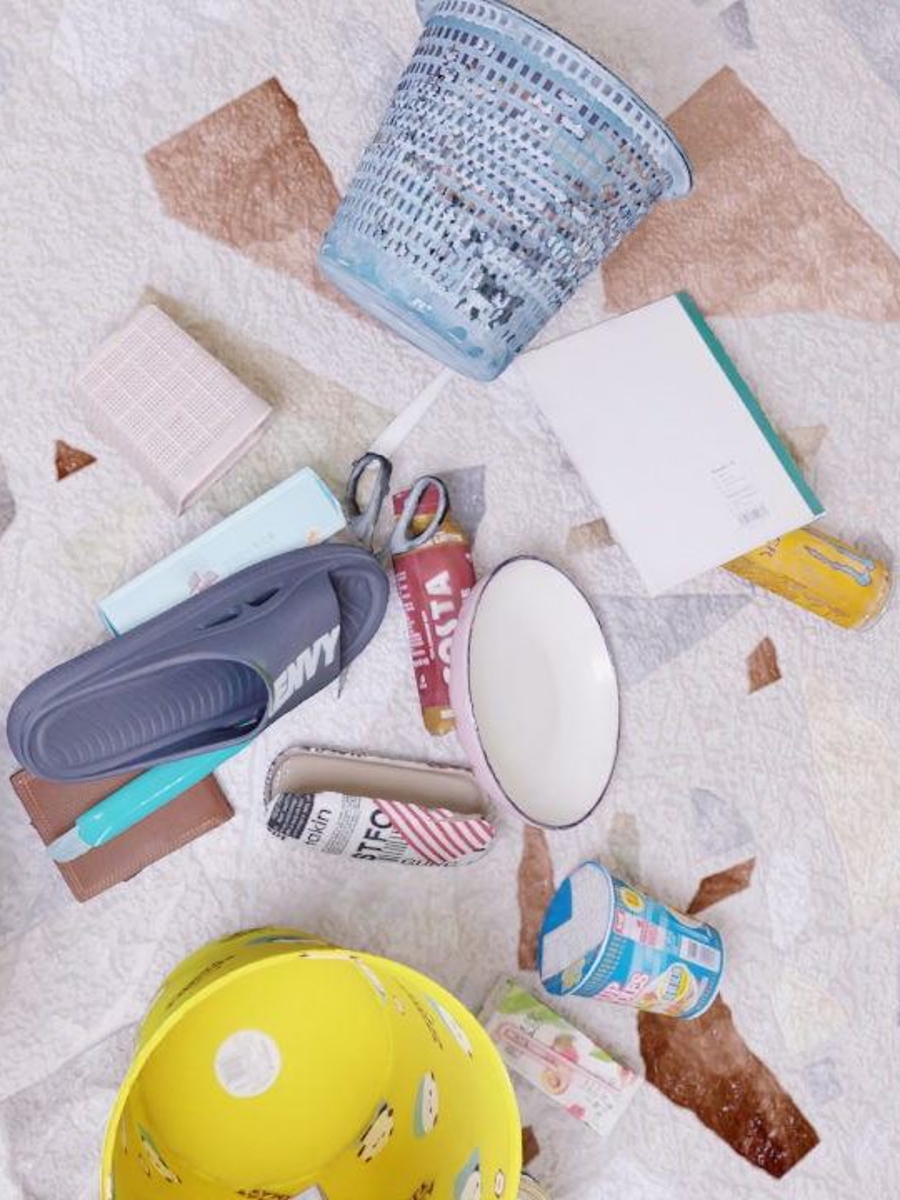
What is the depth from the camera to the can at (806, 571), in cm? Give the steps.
Edges: (753, 549), (881, 613)
Actual size across the view ≈ 10.8 cm
Apparent size = sqrt((881 - 753)^2 + (613 - 549)^2) = 143 px
Focal length ≈ 1530 px
Depth = focal length * actual size / apparent size = 1530 * 10.8 / 143 = 115.6 cm
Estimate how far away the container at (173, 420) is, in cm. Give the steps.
Edges: (104, 339), (232, 466)
Actual size across the view ≈ 12.2 cm
Apparent size = sqrt((232 - 104)^2 + (466 - 339)^2) = 180 px
Depth = focal length * actual size / apparent size = 1530 * 12.2 / 180 = 103.7 cm
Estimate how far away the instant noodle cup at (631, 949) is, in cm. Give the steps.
Edges: (543, 922), (724, 955)
Actual size across the view ≈ 13.2 cm
Apparent size = sqrt((724 - 543)^2 + (955 - 922)^2) = 184 px
Depth = focal length * actual size / apparent size = 1530 * 13.2 / 184 = 109.8 cm
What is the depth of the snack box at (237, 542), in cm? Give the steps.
Edges: (111, 636), (332, 491)
Actual size across the view ≈ 18.0 cm
Apparent size = sqrt((332 - 111)^2 + (636 - 491)^2) = 264 px
Depth = focal length * actual size / apparent size = 1530 * 18.0 / 264 = 104.3 cm
